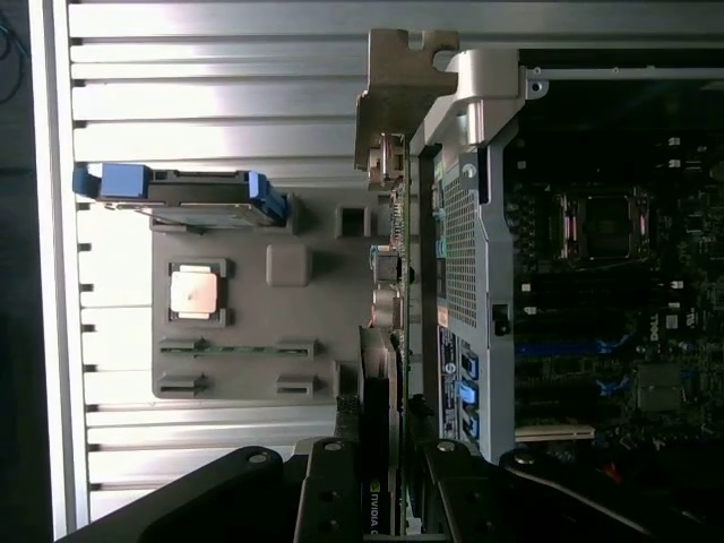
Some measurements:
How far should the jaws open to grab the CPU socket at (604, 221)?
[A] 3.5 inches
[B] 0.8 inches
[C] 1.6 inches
[A] 3.5 inches
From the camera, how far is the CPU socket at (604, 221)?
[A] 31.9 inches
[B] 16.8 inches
[B] 16.8 inches
